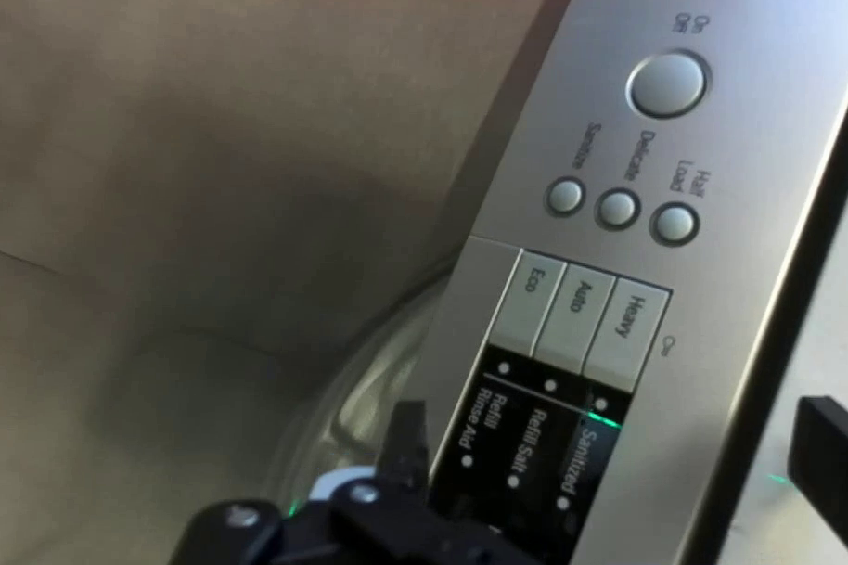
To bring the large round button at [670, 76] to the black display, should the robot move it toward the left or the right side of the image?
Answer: Left
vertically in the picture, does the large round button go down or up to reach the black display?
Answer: Down
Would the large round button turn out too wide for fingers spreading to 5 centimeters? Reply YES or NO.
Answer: NO
